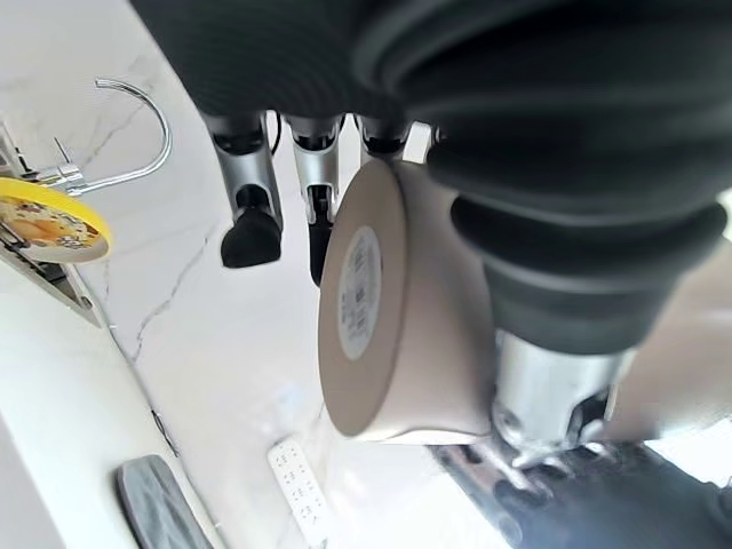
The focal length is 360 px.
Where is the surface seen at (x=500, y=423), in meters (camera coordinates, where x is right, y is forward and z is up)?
(0.034, 0.092, -0.034)

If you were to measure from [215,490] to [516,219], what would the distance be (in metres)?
0.835

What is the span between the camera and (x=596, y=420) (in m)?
0.091

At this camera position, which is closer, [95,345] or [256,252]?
[256,252]

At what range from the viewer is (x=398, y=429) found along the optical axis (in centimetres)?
9.3

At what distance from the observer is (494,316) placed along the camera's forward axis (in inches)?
3.14

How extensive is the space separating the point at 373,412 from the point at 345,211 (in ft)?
0.223

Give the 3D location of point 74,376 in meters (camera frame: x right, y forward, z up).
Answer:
(-0.332, 0.396, -0.092)

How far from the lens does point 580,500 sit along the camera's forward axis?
4.28 inches

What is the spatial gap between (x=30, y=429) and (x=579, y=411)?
341mm

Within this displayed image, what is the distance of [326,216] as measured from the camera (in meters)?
0.153

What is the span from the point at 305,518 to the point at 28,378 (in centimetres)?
61.5

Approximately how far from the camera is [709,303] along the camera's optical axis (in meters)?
0.093

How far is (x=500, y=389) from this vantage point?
0.090 meters

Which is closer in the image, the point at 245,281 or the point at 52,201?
the point at 52,201

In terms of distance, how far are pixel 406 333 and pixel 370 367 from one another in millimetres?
18

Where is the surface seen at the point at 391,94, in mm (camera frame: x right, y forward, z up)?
(4, 64, 37)

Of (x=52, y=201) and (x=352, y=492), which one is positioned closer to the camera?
(x=52, y=201)

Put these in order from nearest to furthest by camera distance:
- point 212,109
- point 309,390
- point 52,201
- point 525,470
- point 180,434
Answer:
point 212,109
point 525,470
point 52,201
point 180,434
point 309,390

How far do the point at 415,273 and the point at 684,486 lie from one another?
4.20 inches

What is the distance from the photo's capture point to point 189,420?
2.400 feet

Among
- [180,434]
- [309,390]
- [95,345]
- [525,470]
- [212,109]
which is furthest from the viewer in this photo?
[309,390]

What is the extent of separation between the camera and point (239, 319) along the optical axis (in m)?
0.835
